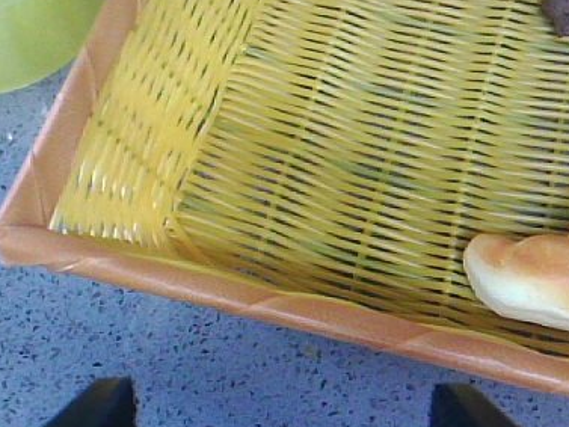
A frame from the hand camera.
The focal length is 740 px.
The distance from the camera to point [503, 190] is 0.301 m.
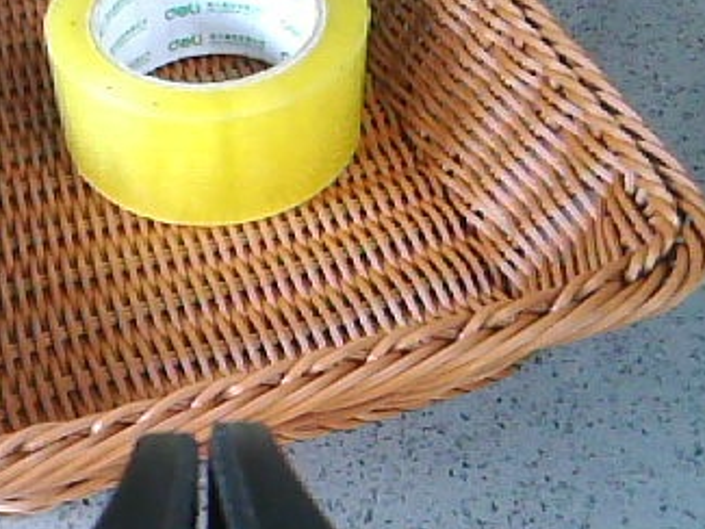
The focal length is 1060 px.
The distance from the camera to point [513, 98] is 0.348 m.
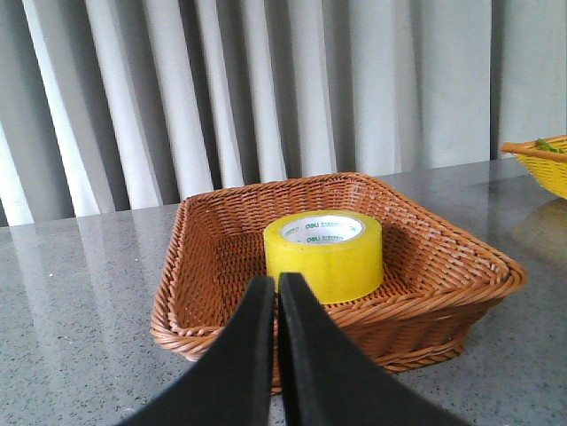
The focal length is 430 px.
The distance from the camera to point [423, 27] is 0.738 m.
